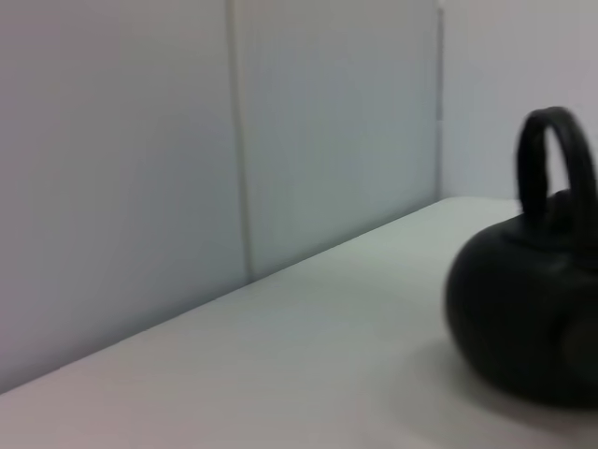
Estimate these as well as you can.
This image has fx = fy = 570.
Prompt: From the camera, how far is the spot at pixel (x=98, y=381), in mm? No need to be exact. Number only.
Response: 383

Prompt: From the camera, how far is the teapot located at (x=522, y=299), in mm? No need to be exact. Number only.
Response: 285

Prompt: From the camera, how far is the spot at pixel (x=504, y=313), in mm? No need to be exact. Number only.
Response: 292

Prompt: From the camera, how far is the spot at pixel (x=197, y=79), in mm? No need to be exact. Number only.
Response: 474

Prompt: From the camera, how far is the spot at pixel (x=375, y=141), in mm? No need to be exact. Number only.
Response: 694

Prompt: From the camera, how far is the spot at pixel (x=151, y=306), in mm? No need to be exact. Number only.
Response: 469

Prompt: Is the spot at pixel (x=420, y=121) nearer to the camera than the spot at pixel (x=397, y=365), or the other way round?
Response: spot at pixel (x=397, y=365)

